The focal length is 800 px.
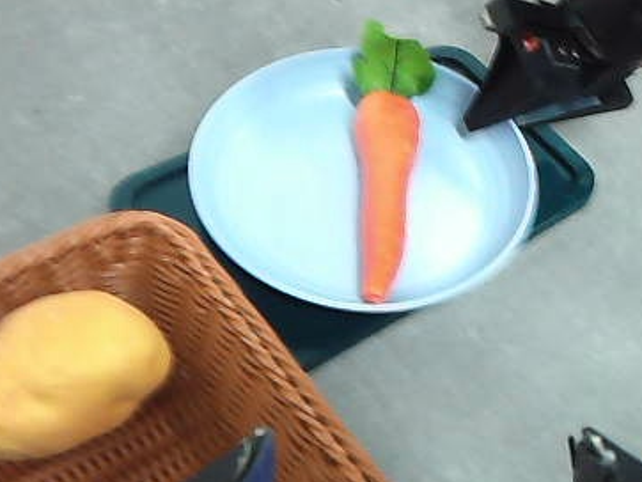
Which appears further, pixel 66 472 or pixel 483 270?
pixel 483 270

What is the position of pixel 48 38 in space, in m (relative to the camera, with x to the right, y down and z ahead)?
(-0.183, -0.138, 0.594)

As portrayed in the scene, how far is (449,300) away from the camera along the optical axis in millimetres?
461

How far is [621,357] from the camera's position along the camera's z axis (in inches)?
17.23

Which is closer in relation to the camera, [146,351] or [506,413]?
[146,351]

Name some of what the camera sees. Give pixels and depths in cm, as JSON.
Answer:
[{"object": "plate", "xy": [274, 188], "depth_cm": 50.7}, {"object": "basket", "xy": [291, 456], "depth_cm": 36.1}, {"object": "carrot", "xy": [387, 188], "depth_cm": 48.4}]

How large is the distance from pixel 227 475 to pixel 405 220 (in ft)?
1.232

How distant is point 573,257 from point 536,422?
0.385 feet

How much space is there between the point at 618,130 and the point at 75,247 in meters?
0.363

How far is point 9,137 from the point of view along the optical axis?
1.758ft

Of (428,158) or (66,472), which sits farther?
(428,158)

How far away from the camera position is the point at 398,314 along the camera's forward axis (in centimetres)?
45.5

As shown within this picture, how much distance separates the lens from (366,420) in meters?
0.417

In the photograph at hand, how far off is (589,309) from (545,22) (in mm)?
168

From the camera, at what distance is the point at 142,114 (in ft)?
1.807

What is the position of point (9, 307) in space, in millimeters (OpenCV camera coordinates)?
(-145, 32, 403)

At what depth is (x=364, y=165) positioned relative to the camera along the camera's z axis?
0.504 metres

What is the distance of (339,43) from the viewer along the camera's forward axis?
59.9cm
